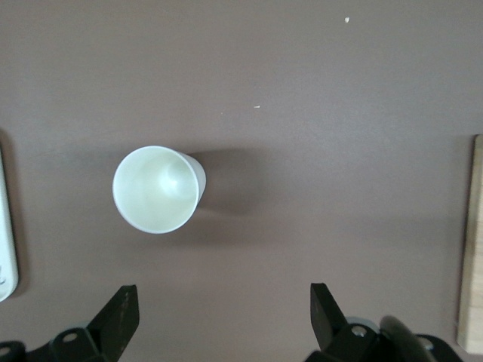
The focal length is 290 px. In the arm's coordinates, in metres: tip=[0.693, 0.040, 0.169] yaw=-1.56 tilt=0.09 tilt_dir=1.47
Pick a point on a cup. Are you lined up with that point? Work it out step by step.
Cup: at (160, 181)
Spot straight below the gripper: (246, 218)
Gap right in the picture ≈ -0.096 m
Gap up in the picture ≈ 0.044 m
Picture right, in the arm's axes = (cos(yaw), sin(yaw)) = (cos(-1.56), sin(-1.56)) = (0.011, -1.000)
Picture up, in the arm's axes = (-sin(yaw), cos(yaw)) = (1.000, 0.011)
Move = gap right × picture right + gap up × picture up = -0.096 × (0.011, -1.000) + 0.044 × (1.000, 0.011) = (0.043, 0.096) m
Target = tip + move = (0.693, 0.040) + (0.043, 0.096) = (0.736, 0.136) m
Distance to move = √(0.043² + 0.096²) = 0.105 m
Lined up (within 0.02 m)? 0.105 ≥ 0.02, so no
